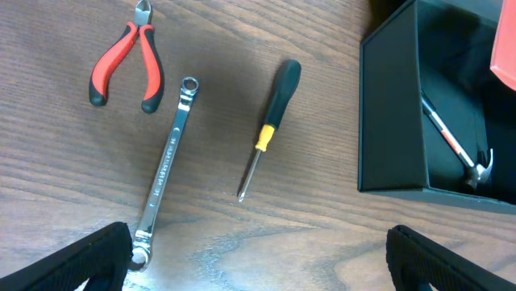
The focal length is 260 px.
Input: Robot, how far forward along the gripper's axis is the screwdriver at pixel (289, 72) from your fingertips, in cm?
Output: roughly 19.4cm
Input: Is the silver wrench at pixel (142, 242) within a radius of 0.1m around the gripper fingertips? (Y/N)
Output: N
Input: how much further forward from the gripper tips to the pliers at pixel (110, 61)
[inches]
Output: roughly 6.2in
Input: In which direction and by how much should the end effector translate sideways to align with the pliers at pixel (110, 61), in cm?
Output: 12.6cm to the left
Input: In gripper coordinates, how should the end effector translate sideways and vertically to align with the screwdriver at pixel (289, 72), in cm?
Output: 2.9cm to the right; 2.4cm up
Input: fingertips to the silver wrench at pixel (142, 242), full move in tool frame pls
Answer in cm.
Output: 9.1cm to the left; 8.4cm down; 7.9cm forward
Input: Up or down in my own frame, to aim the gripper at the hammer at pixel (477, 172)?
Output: down
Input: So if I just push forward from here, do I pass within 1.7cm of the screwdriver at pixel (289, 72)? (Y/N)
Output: N
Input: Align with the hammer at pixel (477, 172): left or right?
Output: right
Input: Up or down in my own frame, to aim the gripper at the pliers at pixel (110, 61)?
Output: up
